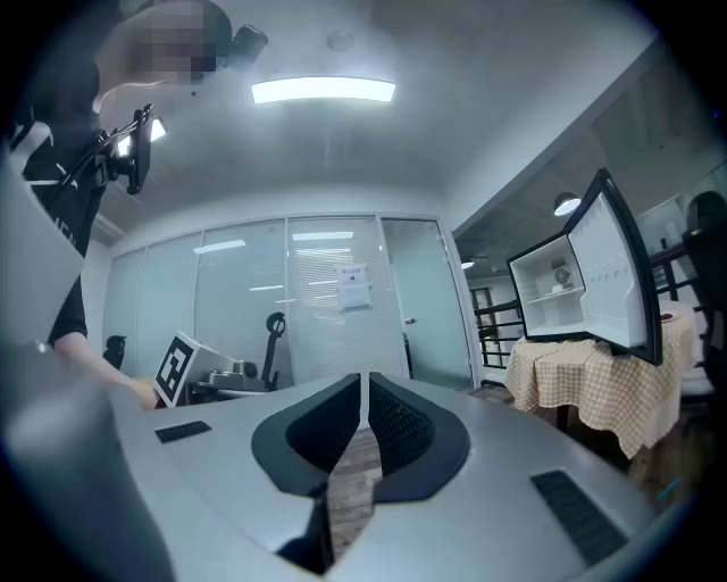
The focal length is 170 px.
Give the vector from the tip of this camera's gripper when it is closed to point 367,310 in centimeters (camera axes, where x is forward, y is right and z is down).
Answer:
(165.0, 5.7, 15.0)

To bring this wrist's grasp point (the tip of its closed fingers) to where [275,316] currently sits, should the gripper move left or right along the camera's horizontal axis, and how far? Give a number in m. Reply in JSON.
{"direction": "left", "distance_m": 0.665}

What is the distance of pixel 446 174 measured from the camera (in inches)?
85.42

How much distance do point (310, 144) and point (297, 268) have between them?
1660 mm

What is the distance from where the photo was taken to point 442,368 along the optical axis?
1908mm

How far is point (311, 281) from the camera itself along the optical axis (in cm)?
171.5

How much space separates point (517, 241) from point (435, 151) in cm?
282.5

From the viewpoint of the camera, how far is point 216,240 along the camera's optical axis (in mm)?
1602

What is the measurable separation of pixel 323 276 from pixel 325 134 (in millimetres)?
1798

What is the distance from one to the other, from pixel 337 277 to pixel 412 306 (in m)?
0.974

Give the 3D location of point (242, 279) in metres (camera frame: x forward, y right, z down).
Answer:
(1.580, -1.243, -0.125)

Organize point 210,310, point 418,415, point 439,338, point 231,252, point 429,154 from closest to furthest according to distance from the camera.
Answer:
point 418,415
point 210,310
point 231,252
point 439,338
point 429,154

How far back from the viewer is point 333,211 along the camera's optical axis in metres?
1.930

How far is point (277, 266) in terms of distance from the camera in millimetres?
1681

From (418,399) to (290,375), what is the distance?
1.743 meters

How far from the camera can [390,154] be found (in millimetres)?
2222

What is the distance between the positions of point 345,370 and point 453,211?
2.476 m

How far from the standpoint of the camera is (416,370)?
1.950 metres

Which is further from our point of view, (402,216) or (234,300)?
(402,216)

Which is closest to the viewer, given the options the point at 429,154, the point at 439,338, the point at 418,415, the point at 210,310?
the point at 418,415

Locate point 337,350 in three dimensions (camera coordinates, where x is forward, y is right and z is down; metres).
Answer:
(1.609, -0.237, 0.575)

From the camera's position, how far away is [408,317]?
80.00 inches

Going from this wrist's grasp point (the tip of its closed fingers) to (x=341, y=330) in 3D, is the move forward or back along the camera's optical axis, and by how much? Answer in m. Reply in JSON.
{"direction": "forward", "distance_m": 1.554}

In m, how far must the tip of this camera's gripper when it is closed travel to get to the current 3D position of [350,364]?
1.636

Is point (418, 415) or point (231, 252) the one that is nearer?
point (418, 415)

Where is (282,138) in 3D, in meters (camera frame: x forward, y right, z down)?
(1.620, -1.001, -1.912)

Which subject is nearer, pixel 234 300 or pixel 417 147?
pixel 234 300
